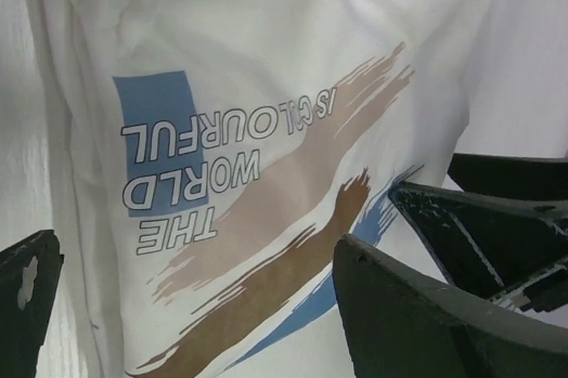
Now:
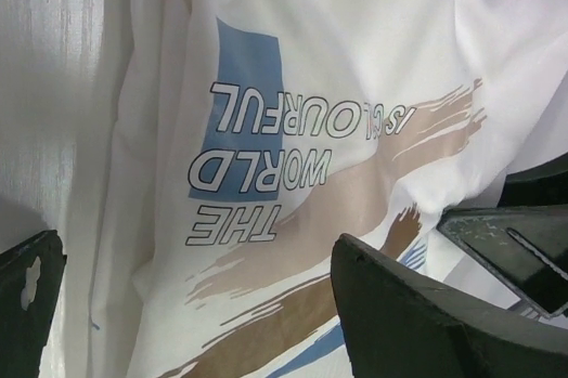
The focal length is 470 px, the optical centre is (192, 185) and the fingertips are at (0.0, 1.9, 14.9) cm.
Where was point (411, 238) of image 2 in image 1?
[361, 203]
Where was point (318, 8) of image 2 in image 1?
[212, 38]
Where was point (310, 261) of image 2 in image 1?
[259, 245]
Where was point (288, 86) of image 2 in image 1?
[202, 107]
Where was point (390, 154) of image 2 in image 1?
[329, 133]
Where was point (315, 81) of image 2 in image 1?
[229, 96]
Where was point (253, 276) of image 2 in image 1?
[208, 269]
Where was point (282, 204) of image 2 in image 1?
[215, 205]
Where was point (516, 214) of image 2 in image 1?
[456, 197]
